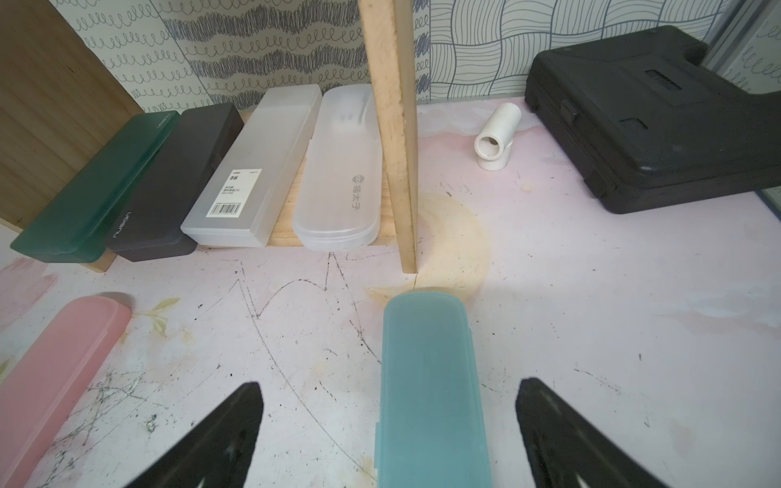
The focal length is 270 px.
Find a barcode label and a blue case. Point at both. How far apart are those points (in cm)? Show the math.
Barcode label: pixel (240, 184), depth: about 25.3 cm
Blue case: pixel (429, 438), depth: about 19.2 cm
Gap in the image plane: about 24.3 cm
Depth gap = 25.3 - 19.2 = 6.1 cm
Straight-line distance = sqrt(gap in the image plane^2 + depth gap^2) = sqrt(24.3^2 + 6.1^2) = 25.1 cm
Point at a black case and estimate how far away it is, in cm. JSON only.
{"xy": [663, 134], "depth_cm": 25.7}
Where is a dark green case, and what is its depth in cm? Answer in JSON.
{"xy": [66, 232], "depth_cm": 25.1}
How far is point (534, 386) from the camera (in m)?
0.083
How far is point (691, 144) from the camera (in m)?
0.246
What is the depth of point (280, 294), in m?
0.291
